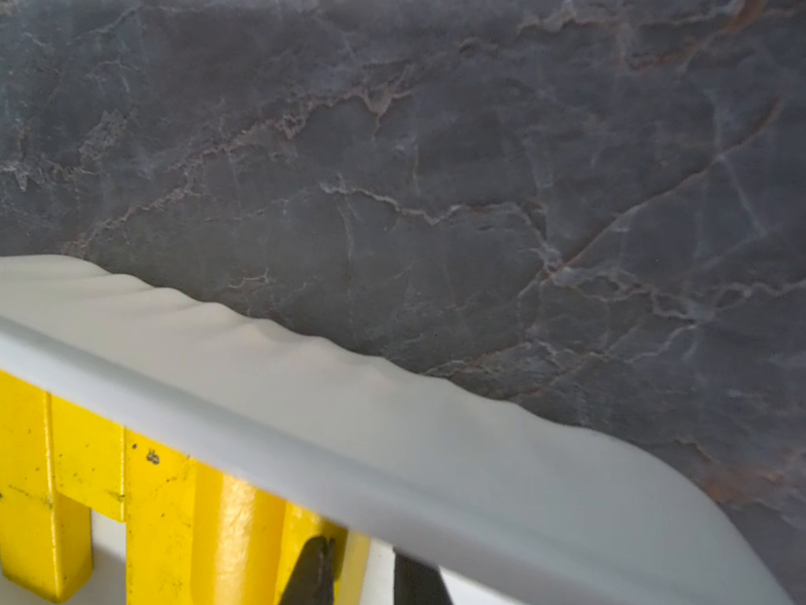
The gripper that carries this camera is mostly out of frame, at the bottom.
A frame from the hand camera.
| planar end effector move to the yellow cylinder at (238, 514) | 2.9 cm left and 0.0 cm up |
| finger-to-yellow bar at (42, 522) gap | 12.7 cm |
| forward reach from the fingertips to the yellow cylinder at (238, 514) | 1.4 cm |
